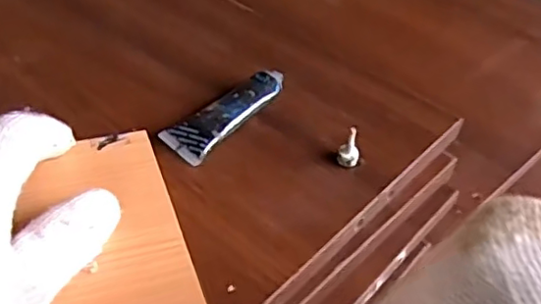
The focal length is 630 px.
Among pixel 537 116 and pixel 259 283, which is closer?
pixel 259 283

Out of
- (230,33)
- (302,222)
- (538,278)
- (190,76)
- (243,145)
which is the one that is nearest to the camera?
(538,278)

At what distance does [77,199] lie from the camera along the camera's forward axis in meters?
0.271

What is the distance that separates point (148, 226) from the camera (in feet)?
0.975

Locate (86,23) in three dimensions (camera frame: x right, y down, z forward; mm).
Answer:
(-134, -94, 453)

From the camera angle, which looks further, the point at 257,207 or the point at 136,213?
the point at 257,207

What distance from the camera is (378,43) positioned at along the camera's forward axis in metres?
0.826

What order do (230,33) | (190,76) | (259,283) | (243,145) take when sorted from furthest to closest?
(230,33)
(190,76)
(243,145)
(259,283)

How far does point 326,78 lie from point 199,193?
0.140 meters

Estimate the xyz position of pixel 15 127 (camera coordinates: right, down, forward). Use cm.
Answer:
(-11.4, -1.1, 27.3)

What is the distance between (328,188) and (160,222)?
10.5 centimetres

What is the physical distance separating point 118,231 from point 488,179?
46.1 centimetres

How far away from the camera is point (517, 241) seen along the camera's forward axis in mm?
150

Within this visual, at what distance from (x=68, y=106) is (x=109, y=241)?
0.437ft

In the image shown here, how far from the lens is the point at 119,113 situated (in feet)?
1.264

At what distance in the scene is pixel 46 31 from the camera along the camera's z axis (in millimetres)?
439

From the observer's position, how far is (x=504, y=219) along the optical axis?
163mm

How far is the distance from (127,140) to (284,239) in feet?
0.330

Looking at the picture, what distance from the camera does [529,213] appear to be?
0.541ft

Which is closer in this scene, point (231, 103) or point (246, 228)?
point (246, 228)

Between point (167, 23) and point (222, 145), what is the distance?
0.143 m

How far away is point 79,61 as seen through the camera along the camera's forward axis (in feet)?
1.368

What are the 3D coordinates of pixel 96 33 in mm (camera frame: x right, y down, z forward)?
(-125, -85, 444)
